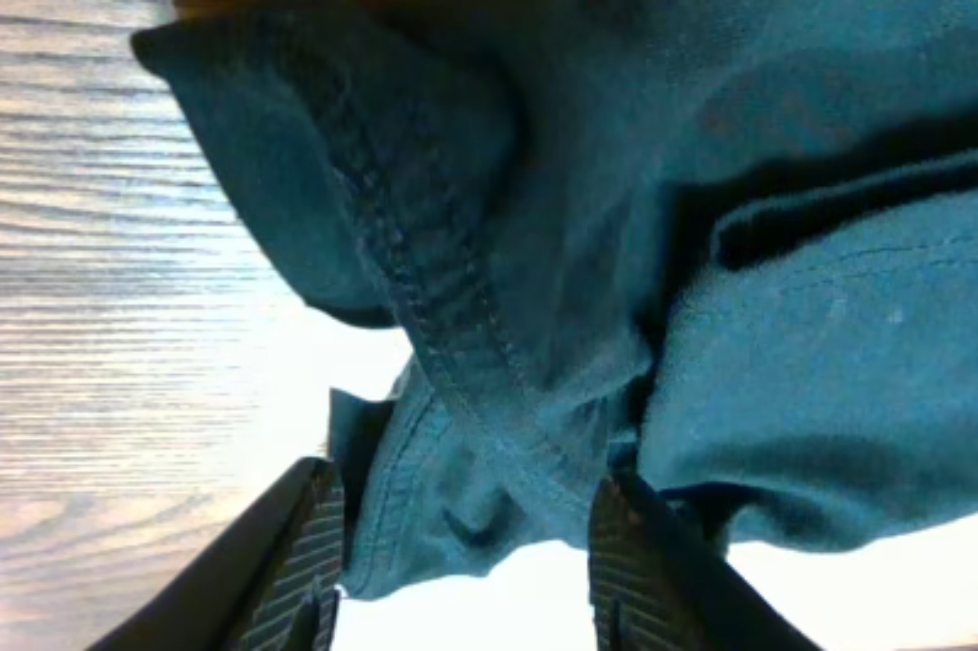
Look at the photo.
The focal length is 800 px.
Moving straight along its axis, the tool tip reaches the level of the cloth located at (777, 192) after 2 inches.
Aligning the claw with the cloth located at (777, 192) in the tool frame takes 2 inches right and 1 inch up.
